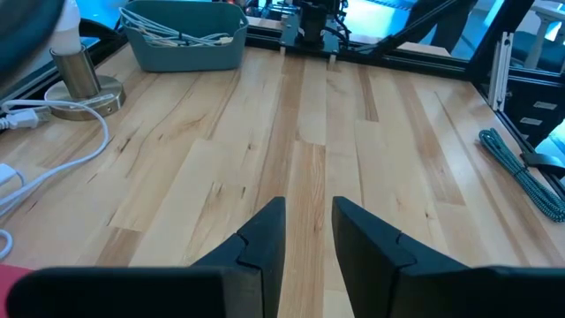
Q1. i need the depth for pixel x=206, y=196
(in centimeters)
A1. 34.8 cm.

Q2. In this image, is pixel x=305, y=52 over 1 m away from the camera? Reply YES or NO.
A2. NO.

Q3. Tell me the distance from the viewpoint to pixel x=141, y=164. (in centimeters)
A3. 37.5 cm.

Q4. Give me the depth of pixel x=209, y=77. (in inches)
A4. 23.0 in.

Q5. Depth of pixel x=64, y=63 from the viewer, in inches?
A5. 15.1 in.

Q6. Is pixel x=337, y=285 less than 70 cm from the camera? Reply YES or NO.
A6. YES.

